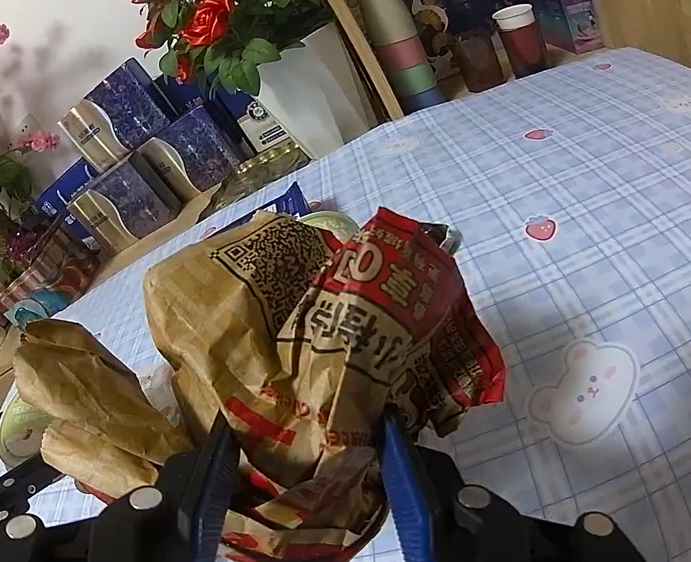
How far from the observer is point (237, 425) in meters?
0.102

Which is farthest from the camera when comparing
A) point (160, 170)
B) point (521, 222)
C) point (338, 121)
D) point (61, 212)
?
point (61, 212)

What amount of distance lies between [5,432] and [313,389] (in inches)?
9.59

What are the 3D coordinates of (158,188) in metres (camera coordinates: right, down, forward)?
(-0.377, -0.196, 0.800)

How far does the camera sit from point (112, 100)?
68.8cm

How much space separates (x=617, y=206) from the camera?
0.275 m

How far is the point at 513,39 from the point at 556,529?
0.653 m

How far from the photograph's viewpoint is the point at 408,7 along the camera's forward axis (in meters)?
0.620

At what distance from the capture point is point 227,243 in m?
0.126

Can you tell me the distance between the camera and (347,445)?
10.1 centimetres

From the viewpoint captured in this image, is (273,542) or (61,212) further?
(61,212)

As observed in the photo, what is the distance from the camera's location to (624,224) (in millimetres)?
261

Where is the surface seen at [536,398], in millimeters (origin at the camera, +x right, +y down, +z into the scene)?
(104, 60, 207)

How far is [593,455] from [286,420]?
0.158 m

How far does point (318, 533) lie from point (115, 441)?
0.214 ft

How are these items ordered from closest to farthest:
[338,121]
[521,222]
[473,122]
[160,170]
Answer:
[521,222] → [473,122] → [338,121] → [160,170]

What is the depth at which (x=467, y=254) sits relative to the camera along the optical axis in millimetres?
314

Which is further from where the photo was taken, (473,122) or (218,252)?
(473,122)

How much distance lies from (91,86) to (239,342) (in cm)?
103.1

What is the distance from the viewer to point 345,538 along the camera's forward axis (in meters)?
0.112

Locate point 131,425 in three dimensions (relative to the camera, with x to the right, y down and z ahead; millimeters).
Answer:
(-63, 42, 109)

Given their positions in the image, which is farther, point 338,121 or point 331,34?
point 338,121

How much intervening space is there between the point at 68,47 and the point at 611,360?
44.52 inches
